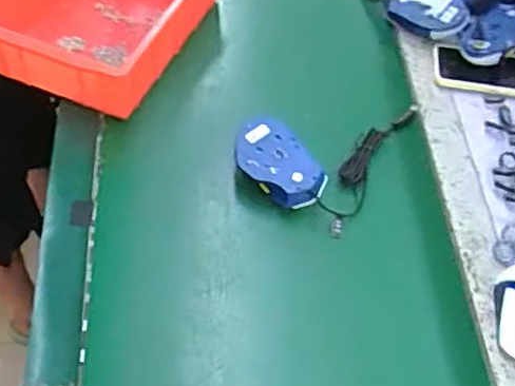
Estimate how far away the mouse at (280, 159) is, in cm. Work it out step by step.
Opposite edges: (240, 130), (318, 200)
Actual size ≈ 12.0 cm
Apparent size = √((318 − 240)² + (200 − 130)²) = 105 px
Focal length ≈ 660 px
Depth = focal length × actual size / apparent size = 660 × 12.0 / 105 = 75.4 cm
